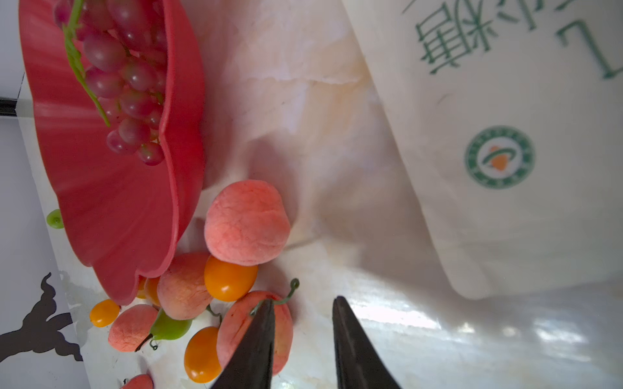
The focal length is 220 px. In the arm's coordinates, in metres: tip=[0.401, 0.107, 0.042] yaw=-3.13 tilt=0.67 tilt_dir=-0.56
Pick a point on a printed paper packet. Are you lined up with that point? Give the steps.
Printed paper packet: at (505, 134)
Spot straight below the gripper: (330, 278)
Gap right in the image ≈ 0.064 m
Gap up in the image ≈ 0.067 m
Image right, in the arm's axes = (cos(yaw), sin(yaw)) = (cos(-3.13), sin(-3.13)) = (-1.000, -0.012)
Image up, in the arm's axes = (-sin(yaw), cos(yaw)) = (0.012, -1.000)
Move = gap right × image right + gap up × image up = 0.064 × (-1.000, -0.012) + 0.067 × (0.012, -1.000) = (-0.063, -0.068) m
Goal = tip + move = (0.401, 0.107) + (-0.063, -0.068) = (0.338, 0.039) m
Length of the move = √((-0.063)² + (-0.068)²) = 0.093 m
Lined up (within 0.02 m)? 0.093 ≥ 0.02, so no
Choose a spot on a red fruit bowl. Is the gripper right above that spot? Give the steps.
Red fruit bowl: at (117, 202)
Spot straight below the gripper: (330, 278)
Gap right in the image ≈ -0.221 m
Gap up in the image ≈ 0.020 m
Image right, in the arm's axes = (cos(yaw), sin(yaw)) = (cos(-3.13), sin(-3.13)) = (-1.000, -0.012)
Image up, in the arm's axes = (-sin(yaw), cos(yaw)) = (0.012, -1.000)
Move = gap right × image right + gap up × image up = -0.221 × (-1.000, -0.012) + 0.020 × (0.012, -1.000) = (0.221, -0.017) m
Goal = tip + move = (0.401, 0.107) + (0.221, -0.017) = (0.622, 0.090) m
Length of the move = √(0.221² + (-0.017)²) = 0.222 m
Lined up (within 0.02 m)? 0.222 ≥ 0.02, so no
